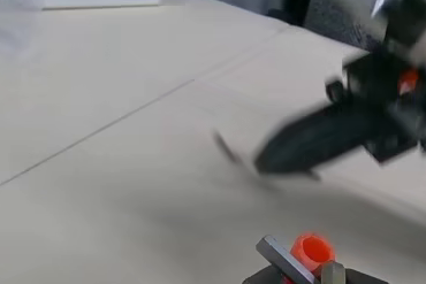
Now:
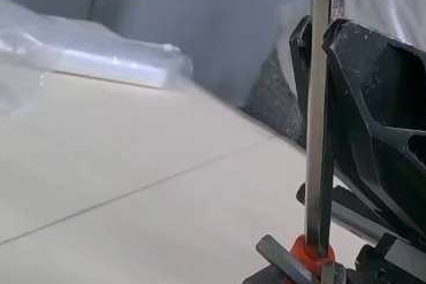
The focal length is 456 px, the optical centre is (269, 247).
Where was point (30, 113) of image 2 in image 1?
[32, 51]
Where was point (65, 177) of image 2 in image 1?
[78, 104]
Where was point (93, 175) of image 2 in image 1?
[105, 97]
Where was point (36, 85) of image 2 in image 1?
[32, 25]
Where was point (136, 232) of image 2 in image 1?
[157, 142]
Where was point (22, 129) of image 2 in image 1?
[28, 68]
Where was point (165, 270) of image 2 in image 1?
[191, 171]
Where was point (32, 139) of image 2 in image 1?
[40, 75]
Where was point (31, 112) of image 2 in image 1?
[33, 50]
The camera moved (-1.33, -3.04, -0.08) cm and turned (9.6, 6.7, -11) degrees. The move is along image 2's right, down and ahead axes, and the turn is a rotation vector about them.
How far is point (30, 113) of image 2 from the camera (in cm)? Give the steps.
Match in image 1: (32, 51)
Lens distortion: too large to triangulate
Depth ≈ 42.0 cm
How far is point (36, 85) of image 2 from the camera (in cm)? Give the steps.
Match in image 1: (32, 25)
Lens distortion: too large to triangulate
Depth ≈ 47.1 cm
